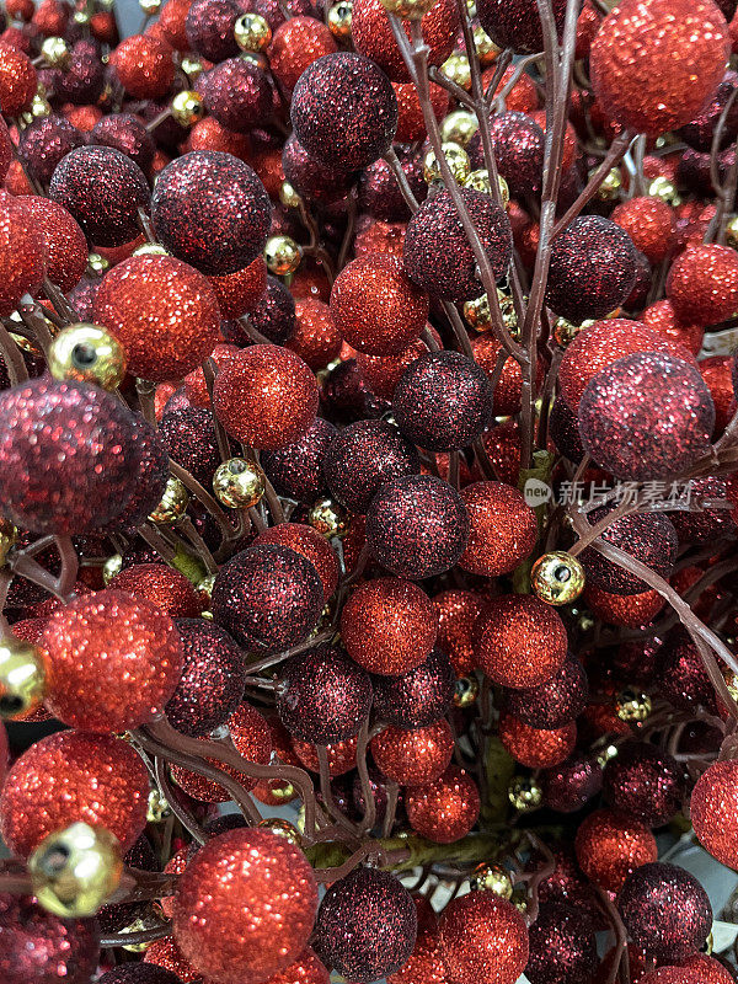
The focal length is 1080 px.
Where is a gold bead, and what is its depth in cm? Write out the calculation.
Position in the image: (75, 870)
Edges: (43, 907), (108, 832)
Span in pixels = sqrt((108 - 43)**2 + (907 - 832)**2) = 99 px
Physical span ~ 1.3 cm
Depth = focal length * physical span / span in pixels = 1080 * 1.3 / 99 = 14.2 cm
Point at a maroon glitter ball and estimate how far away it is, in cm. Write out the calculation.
Position in the image: (646, 417)
Edges: (579, 432), (711, 402)
Span in pixels = sqrt((711 - 579)**2 + (432 - 402)**2) = 135 px
Physical span ~ 2.3 cm
Depth = focal length * physical span / span in pixels = 1080 * 2.3 / 135 = 18.4 cm
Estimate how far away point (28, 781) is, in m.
0.163
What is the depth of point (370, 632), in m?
0.232
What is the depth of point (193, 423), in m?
0.244
